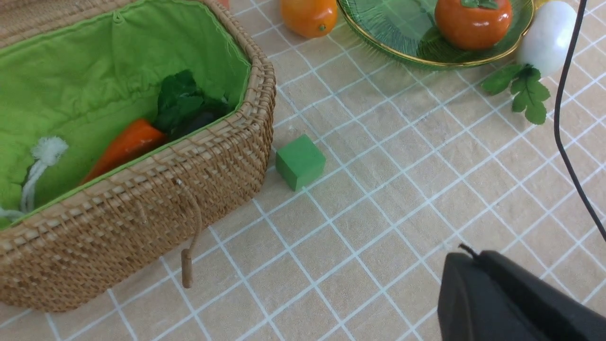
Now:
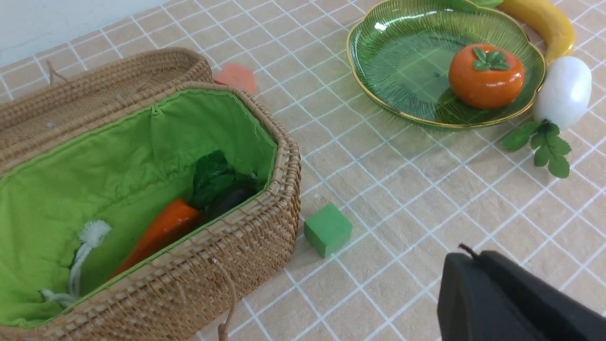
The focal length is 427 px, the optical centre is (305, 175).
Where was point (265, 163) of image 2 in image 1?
[237, 85]
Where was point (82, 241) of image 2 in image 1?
[36, 158]
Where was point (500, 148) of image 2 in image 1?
[480, 91]
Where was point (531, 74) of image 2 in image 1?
[519, 17]
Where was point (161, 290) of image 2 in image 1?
[120, 208]
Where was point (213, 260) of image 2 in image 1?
[177, 181]
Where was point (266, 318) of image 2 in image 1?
[232, 246]
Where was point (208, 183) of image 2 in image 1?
[174, 105]
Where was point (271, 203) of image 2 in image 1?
[243, 126]
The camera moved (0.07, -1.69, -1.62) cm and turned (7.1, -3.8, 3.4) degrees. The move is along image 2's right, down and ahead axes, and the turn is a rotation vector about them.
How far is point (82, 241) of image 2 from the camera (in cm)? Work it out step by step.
Same point in image 1: (36, 158)
Lens distortion: small
Without the rotation = (36, 158) rotated by (-7.1, 3.8, -3.4) degrees = (74, 225)
Shift in y = 225 - 241 = -16 px
Pixels from centre = 225 - 175 = 50 px
Depth = (focal length · move down - pixels from centre · move ahead) / shift = (427 · (-1.69) - 50 · (-1.62)) / (-16) = (-721.63 - (-81)) / (-16) = -640.63 / (-16) = 40.0 cm
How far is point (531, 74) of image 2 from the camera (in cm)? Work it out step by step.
Same point in image 1: (519, 17)
Lens distortion: small
Without the rotation = (519, 17) rotated by (-7.1, 3.8, -3.4) degrees = (538, 57)
Shift in y = 57 - 74 = -17 px
Pixels from centre = 57 - 175 = -118 px
Depth = (focal length · move down - pixels from centre · move ahead) / shift = (427 · (-1.69) - (-118) · (-1.62)) / (-17) = (-721.63 - 191.16) / (-17) = -912.79 / (-17) = 53.7 cm
